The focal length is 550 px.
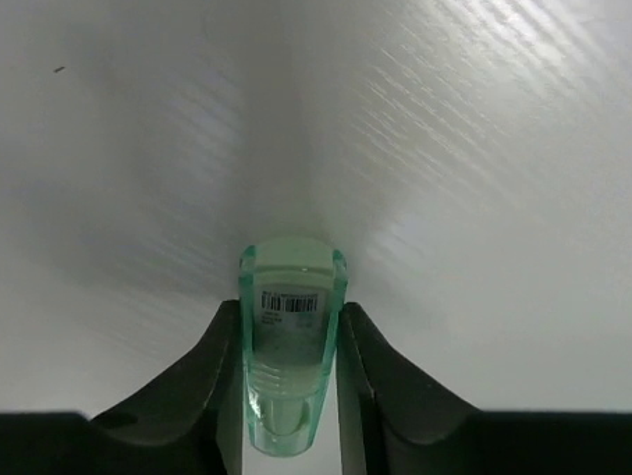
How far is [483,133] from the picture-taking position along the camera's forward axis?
0.123 metres

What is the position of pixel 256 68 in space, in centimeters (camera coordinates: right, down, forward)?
(-1.3, -3.6, 11.5)

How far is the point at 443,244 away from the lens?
142 millimetres

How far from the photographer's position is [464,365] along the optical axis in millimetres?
170

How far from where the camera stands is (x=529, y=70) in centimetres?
11.5

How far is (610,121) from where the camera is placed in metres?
0.121

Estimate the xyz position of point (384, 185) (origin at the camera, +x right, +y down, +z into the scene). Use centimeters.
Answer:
(1.7, -1.2, 13.2)

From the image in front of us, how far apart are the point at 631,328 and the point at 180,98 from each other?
0.140 meters

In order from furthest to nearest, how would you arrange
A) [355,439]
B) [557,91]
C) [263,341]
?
[263,341] > [557,91] > [355,439]

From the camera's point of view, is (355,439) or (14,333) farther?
(14,333)

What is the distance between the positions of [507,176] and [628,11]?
4.1 centimetres

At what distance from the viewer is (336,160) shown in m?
0.128

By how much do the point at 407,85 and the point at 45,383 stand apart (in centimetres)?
15.1

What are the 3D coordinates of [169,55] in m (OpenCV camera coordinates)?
(-0.031, -0.038, 0.114)

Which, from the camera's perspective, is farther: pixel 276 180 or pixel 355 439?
pixel 276 180

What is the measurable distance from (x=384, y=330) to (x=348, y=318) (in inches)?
1.49

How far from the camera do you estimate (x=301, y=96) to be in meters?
0.119

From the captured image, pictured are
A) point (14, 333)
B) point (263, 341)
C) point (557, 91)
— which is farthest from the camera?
point (14, 333)

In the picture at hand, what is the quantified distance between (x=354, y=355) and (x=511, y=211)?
6.0cm

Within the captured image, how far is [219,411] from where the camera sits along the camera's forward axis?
0.259 ft

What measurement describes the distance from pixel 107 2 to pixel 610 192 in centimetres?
12.1

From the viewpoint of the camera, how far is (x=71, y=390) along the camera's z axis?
18.3cm

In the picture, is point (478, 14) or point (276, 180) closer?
point (478, 14)
